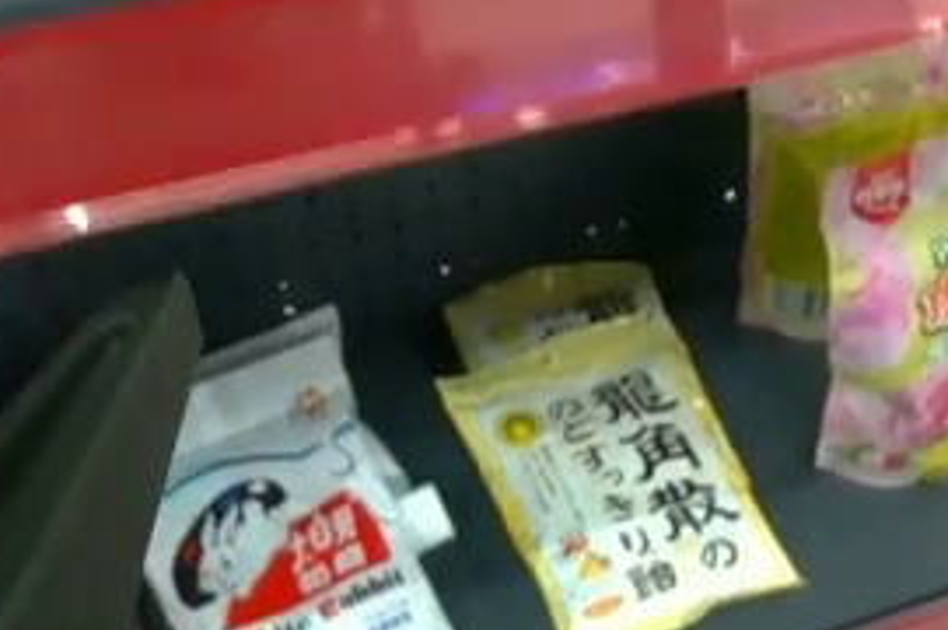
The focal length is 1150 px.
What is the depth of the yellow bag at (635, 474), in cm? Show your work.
Real size ≈ 13.0 cm
Opposite edges: (510, 531), (723, 435)
Apparent size = sqrt((723 - 510)^2 + (531 - 435)^2) = 234 px
Depth = focal length * real size / apparent size = 1150 * 13.0 / 234 = 63.9 cm
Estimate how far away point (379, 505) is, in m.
0.587
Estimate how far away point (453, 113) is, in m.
0.238
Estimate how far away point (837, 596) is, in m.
0.597
